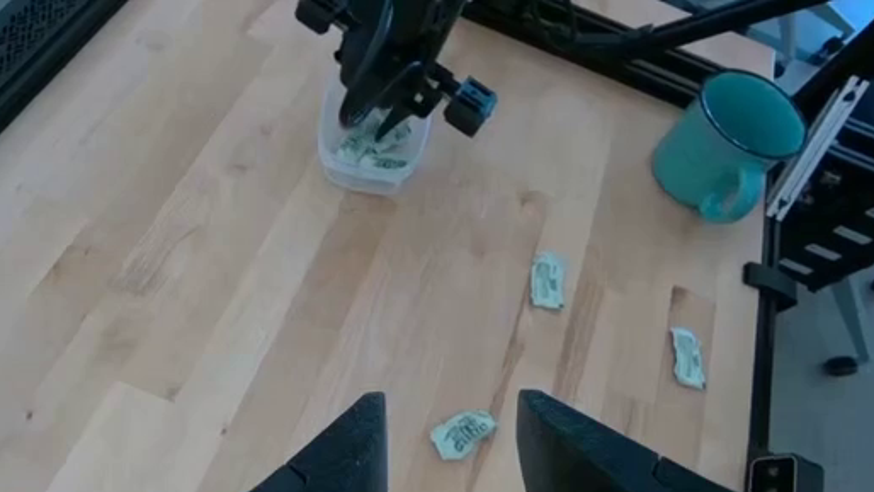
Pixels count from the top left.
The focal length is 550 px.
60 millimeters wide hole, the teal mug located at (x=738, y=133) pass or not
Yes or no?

No

